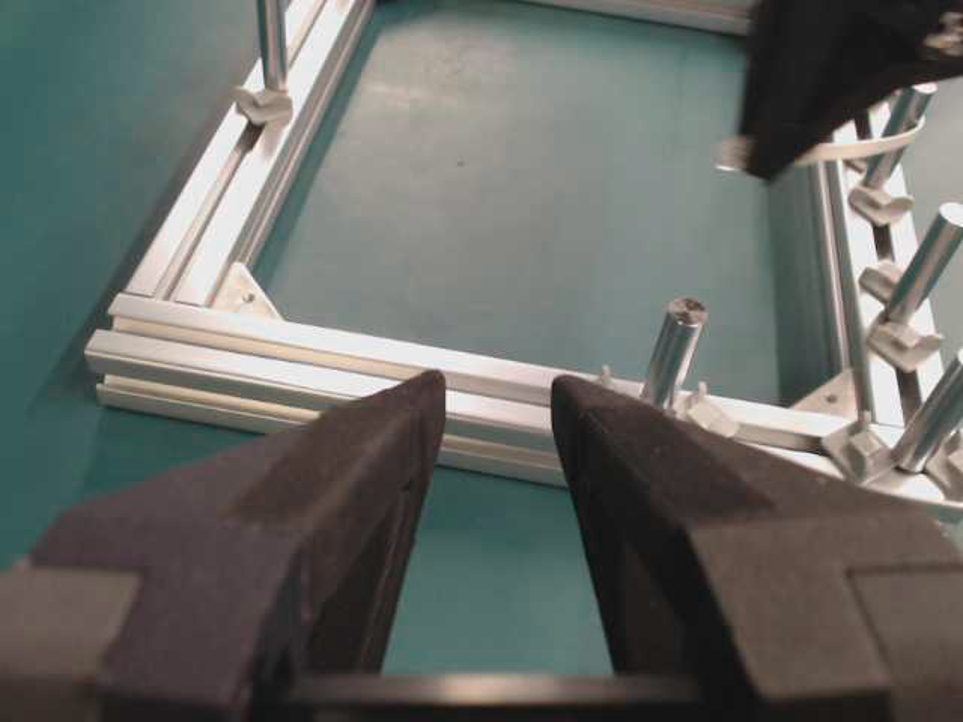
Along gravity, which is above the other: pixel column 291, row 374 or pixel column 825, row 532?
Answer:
pixel column 825, row 532
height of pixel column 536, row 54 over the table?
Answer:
about 0.000 m
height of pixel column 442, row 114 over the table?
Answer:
about 0.000 m
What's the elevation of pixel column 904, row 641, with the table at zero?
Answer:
about 0.234 m
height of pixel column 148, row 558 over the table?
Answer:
about 0.229 m
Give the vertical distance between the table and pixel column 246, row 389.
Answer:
about 0.019 m
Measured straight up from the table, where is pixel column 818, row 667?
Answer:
about 0.234 m
